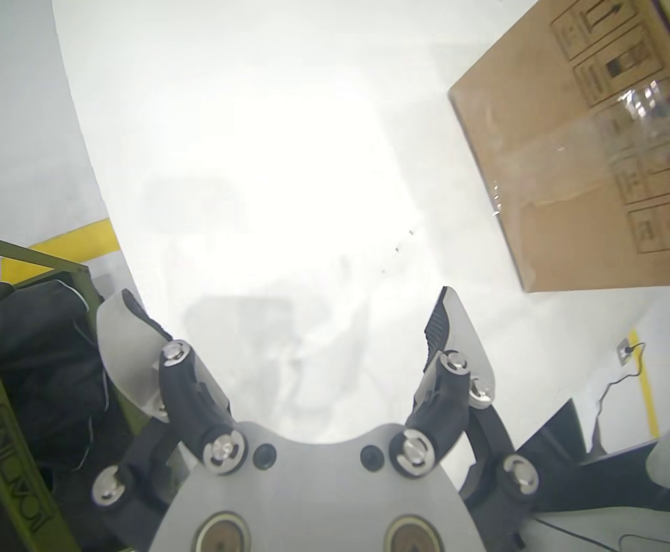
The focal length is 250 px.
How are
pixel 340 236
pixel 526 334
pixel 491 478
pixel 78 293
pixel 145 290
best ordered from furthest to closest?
pixel 78 293 > pixel 526 334 > pixel 340 236 > pixel 145 290 > pixel 491 478

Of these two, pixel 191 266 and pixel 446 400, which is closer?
pixel 446 400

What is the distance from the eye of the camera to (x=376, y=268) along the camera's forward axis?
22.1 cm

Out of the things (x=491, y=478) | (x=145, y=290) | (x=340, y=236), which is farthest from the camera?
(x=340, y=236)

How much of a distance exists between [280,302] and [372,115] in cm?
19.6

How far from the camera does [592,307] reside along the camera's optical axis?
0.993ft

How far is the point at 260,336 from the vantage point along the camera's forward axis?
188 millimetres

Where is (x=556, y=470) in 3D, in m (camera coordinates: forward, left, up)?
(0.530, -0.560, -0.449)

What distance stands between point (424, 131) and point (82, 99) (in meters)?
0.292

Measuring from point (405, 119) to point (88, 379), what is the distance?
75.4 cm

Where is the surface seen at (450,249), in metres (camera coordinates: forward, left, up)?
(0.245, -0.130, 0.031)

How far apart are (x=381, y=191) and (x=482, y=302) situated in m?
0.153

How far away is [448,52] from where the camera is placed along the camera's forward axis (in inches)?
10.57

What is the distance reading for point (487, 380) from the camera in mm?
80

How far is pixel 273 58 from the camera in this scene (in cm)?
21.0

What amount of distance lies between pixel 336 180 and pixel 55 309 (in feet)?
2.049

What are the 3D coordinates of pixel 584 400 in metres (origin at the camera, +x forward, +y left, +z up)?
(0.617, -0.719, -0.325)

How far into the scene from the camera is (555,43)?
0.162 m

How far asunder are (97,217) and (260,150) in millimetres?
789

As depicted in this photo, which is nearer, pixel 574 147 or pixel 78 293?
pixel 574 147

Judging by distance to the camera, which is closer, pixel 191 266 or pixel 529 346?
pixel 191 266

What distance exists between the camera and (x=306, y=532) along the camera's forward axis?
0.145 feet

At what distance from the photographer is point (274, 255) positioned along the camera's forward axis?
196mm
